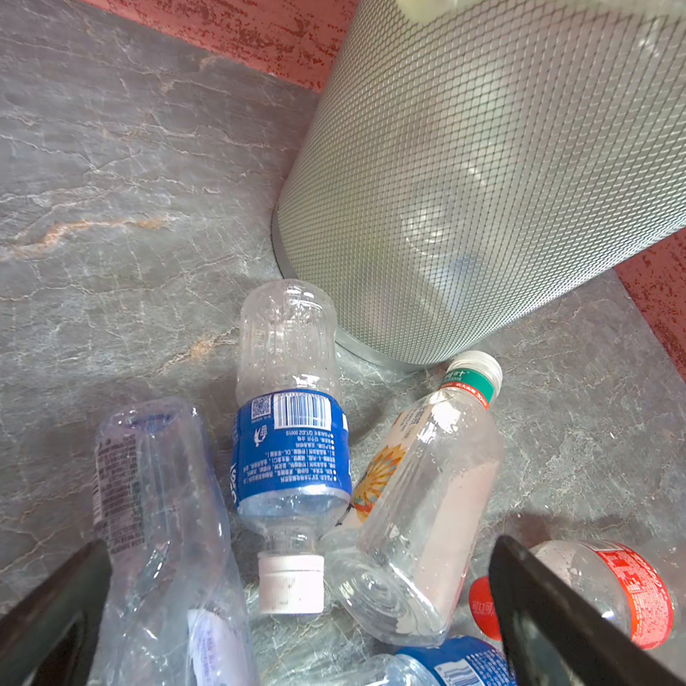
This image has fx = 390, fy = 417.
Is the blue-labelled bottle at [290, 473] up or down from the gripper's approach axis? down
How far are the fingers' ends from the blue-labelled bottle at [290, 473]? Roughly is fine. ~0.08 meters
